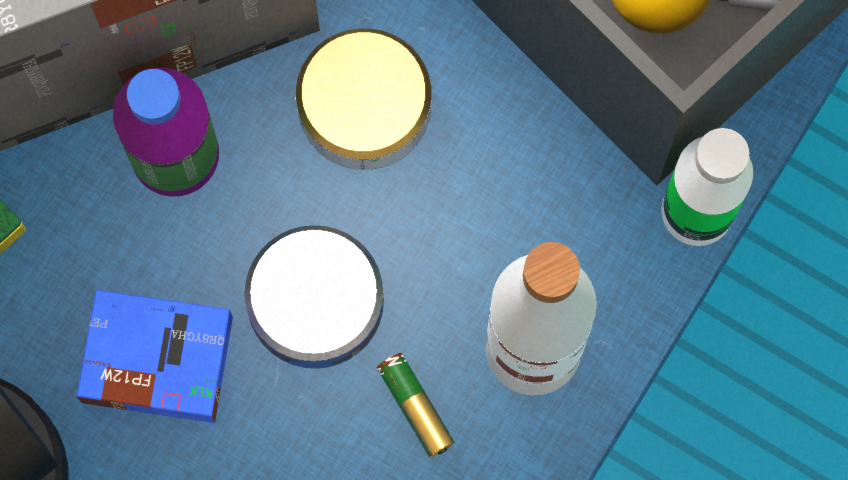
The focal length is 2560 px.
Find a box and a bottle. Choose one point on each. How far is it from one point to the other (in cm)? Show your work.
Box: pixel (155, 356), depth ≈ 156.3 cm
Bottle: pixel (540, 320), depth ≈ 142.0 cm
Difference across the image ≈ 23.0 cm
Depth difference = 156.3 - 142.0 = 14.3 cm
Total distance = √(difference across the image² + depth difference²) = √(23.0² + 14.3²) = 27.1 cm
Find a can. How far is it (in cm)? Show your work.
Position in the image: (364, 98)
Edges: (364, 28), (364, 169)
Size in pixels = 169 - 28 = 141 px
Actual size ≈ 8.8 cm
Depth = focal length · actual size / size in pixels = 2560 · 8.8 / 141 = 159.8 cm
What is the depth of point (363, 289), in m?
1.565
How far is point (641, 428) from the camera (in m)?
2.356
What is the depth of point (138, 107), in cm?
148.6
